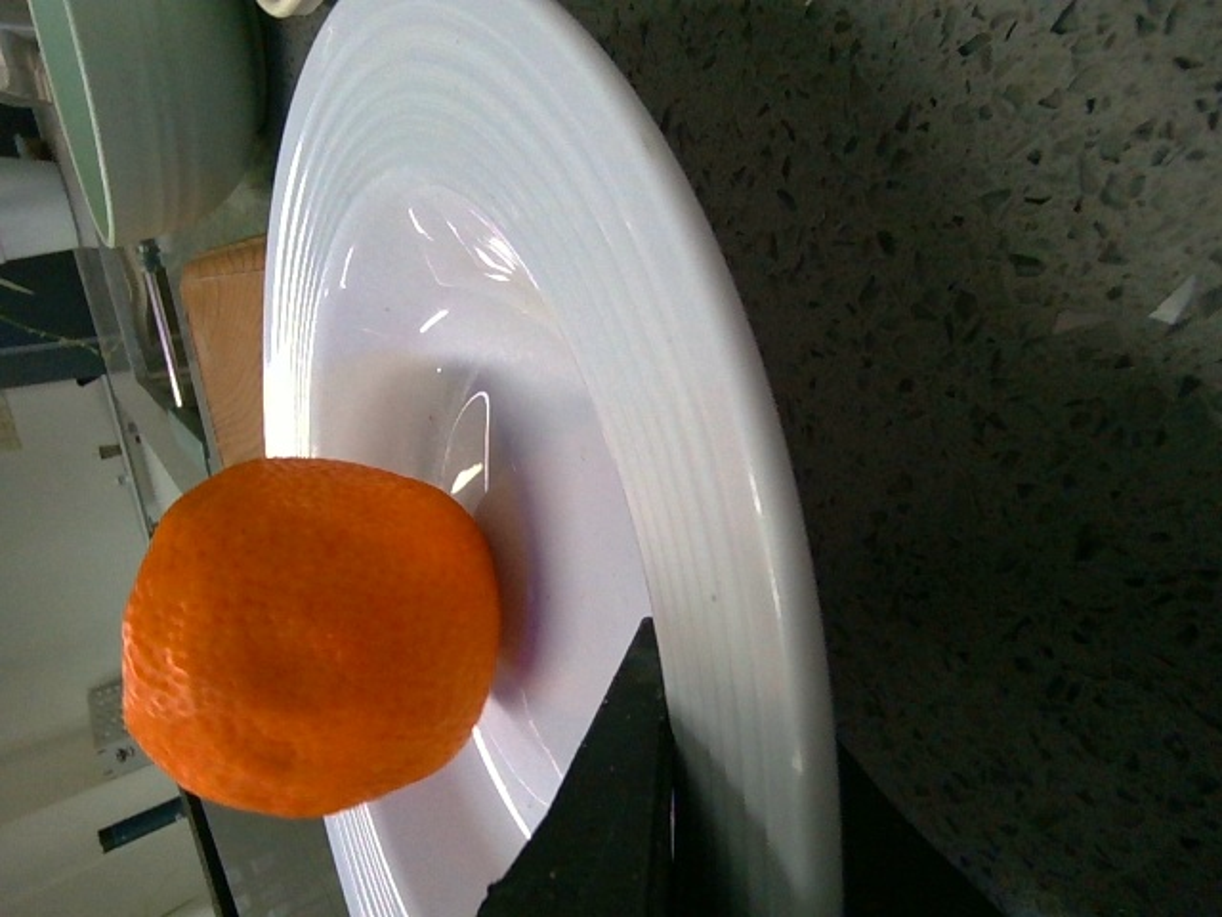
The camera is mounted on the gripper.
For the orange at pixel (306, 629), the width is 6.5 cm.
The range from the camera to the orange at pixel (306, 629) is 13.1 cm.
